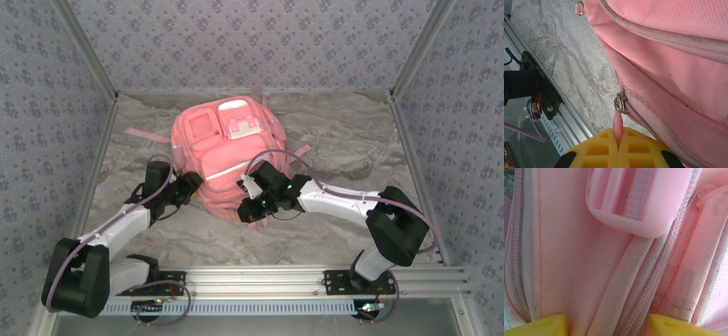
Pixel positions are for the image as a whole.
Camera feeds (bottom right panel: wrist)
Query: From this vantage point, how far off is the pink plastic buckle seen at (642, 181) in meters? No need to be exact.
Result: The pink plastic buckle seen at (642, 181) sits about 0.07 meters away.
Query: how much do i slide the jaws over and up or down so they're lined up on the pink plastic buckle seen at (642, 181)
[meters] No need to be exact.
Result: Adjust 0.01 meters right and 0.06 meters up.
